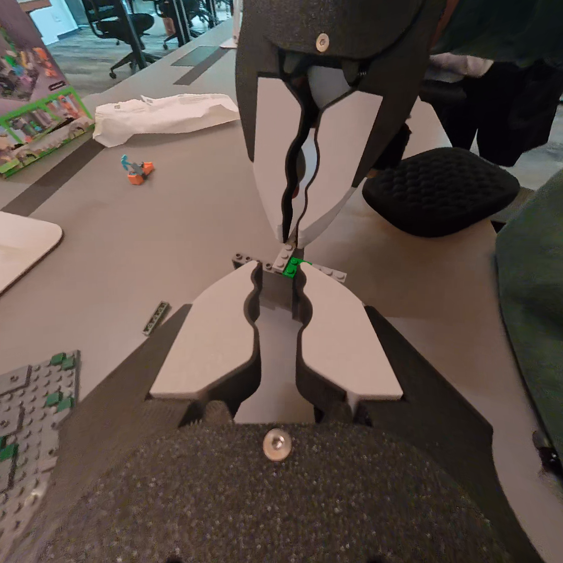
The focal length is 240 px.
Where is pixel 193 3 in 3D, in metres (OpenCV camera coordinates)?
(-1.160, -3.654, 3.110)

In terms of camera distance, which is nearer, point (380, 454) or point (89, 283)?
point (380, 454)

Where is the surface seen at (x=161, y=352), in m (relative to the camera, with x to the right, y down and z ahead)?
(-0.037, 0.022, 0.073)

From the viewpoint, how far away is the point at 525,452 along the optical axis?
0.497ft

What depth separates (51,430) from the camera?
160 mm

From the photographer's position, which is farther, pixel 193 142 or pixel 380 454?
pixel 193 142

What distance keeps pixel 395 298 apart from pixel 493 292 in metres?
0.092

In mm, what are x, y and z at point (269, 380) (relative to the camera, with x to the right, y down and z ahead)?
(-9, 76, 182)

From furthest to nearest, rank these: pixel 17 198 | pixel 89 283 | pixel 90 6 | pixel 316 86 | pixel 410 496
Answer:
pixel 90 6, pixel 17 198, pixel 89 283, pixel 316 86, pixel 410 496

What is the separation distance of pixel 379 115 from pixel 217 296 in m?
0.113

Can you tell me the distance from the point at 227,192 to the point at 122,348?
22.3 cm

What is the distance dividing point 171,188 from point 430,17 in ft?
1.043

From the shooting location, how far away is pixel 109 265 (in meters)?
0.251

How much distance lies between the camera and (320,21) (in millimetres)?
102

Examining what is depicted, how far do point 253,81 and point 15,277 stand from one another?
0.977ft

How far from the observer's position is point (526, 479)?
0.473ft

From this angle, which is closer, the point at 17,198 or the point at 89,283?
the point at 89,283

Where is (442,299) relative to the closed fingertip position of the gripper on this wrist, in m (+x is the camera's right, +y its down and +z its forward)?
(0.150, 0.026, 0.074)

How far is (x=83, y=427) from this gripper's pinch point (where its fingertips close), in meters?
0.108

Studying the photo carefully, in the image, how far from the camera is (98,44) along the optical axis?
3.770m

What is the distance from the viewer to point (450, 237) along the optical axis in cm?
26.2

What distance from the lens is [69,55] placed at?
3.516 meters

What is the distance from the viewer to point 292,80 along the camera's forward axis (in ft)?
0.416

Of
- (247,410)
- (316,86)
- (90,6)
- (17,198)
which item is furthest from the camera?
(90,6)

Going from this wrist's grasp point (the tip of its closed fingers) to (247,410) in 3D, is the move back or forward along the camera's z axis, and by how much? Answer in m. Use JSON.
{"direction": "forward", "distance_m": 0.027}

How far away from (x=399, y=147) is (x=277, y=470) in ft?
0.513

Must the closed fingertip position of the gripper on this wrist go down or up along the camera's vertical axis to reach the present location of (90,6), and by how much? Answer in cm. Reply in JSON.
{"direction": "up", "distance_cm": 273.4}
